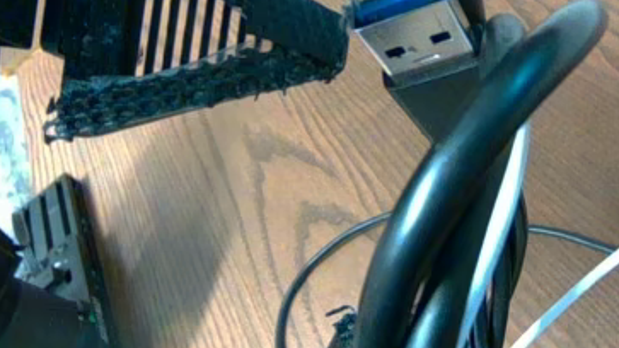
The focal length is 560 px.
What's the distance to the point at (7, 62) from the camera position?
86.6 centimeters, roughly.
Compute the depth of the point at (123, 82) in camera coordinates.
14.7 centimeters or so.
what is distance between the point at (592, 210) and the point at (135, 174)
They're about 41.3 centimeters apart.
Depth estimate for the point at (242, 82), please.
It's 14.7 centimeters away.
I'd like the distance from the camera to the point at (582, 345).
26.9 centimeters from the camera.
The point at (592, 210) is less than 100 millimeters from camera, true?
no
